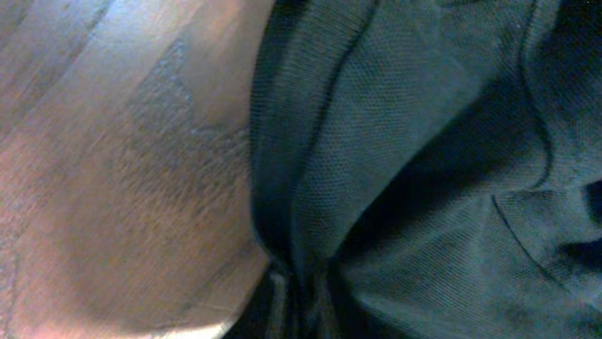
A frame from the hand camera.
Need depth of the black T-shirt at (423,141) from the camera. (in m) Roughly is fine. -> 0.10m
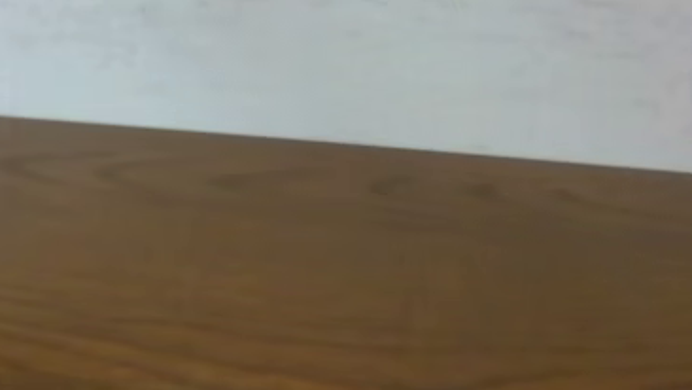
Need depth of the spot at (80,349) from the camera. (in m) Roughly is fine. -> 0.33m
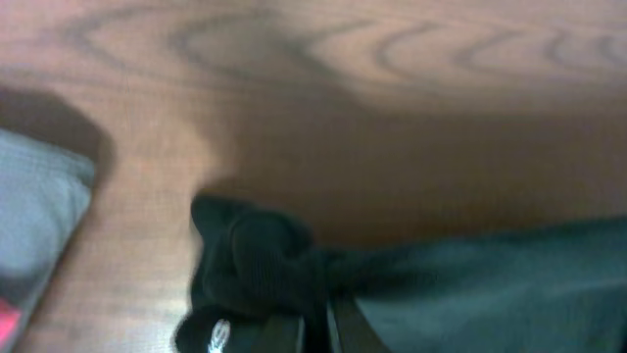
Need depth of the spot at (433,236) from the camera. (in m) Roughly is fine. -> 0.34m
